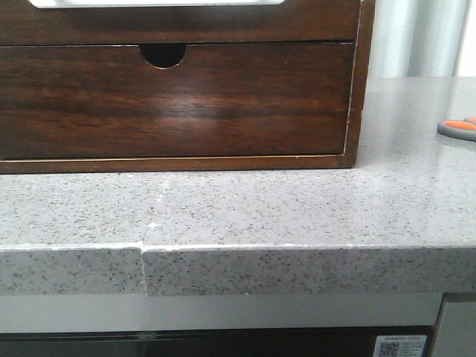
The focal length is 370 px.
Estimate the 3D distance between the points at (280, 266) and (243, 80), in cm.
16.4
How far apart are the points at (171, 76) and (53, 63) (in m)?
0.100
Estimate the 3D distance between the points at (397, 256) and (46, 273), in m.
0.234
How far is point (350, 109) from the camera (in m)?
0.327
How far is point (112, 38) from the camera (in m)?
0.304
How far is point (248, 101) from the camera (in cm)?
32.5
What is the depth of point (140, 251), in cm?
23.9
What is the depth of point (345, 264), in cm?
24.2
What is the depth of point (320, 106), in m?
0.325
